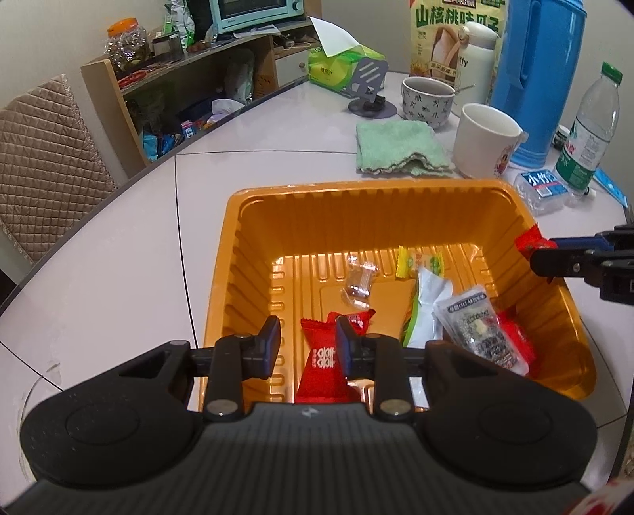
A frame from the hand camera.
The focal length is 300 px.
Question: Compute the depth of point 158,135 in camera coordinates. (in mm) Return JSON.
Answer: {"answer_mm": 842}

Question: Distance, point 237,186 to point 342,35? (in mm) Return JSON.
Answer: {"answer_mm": 366}

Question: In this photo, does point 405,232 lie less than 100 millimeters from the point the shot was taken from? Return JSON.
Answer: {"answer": false}

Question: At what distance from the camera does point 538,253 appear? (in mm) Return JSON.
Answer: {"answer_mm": 154}

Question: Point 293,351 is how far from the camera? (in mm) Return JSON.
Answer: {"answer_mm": 224}

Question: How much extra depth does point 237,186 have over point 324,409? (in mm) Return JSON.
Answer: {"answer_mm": 299}

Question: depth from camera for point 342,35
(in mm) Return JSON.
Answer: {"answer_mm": 443}

